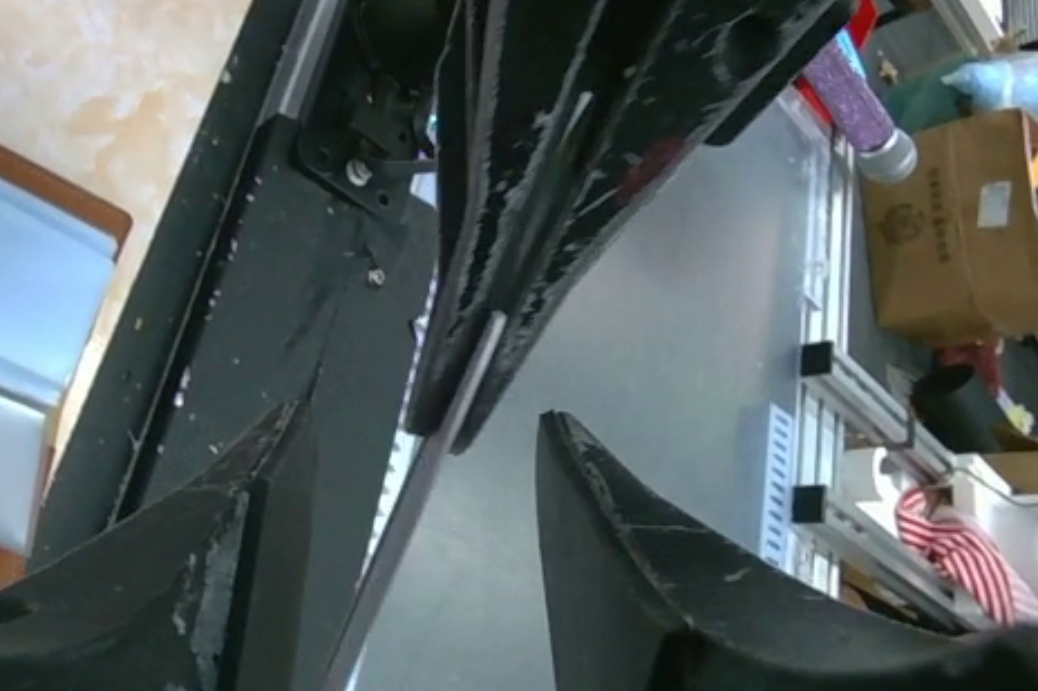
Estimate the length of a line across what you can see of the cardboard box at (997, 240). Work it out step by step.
Real size ≈ 66.0 cm
Edge pixels: (979, 114), (1011, 336)
Size in pixels = sqrt((1011 - 979)^2 + (336 - 114)^2) = 224 px
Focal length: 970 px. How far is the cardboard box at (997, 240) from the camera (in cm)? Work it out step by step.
Distance = focal length * real size / size in pixels = 970 * 66.0 / 224 = 285.8 cm
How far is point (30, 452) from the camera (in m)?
0.336
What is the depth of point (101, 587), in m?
0.079
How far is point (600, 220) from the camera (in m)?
0.142
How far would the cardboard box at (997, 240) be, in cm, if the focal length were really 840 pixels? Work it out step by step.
Distance = focal length * real size / size in pixels = 840 * 66.0 / 224 = 247.5 cm
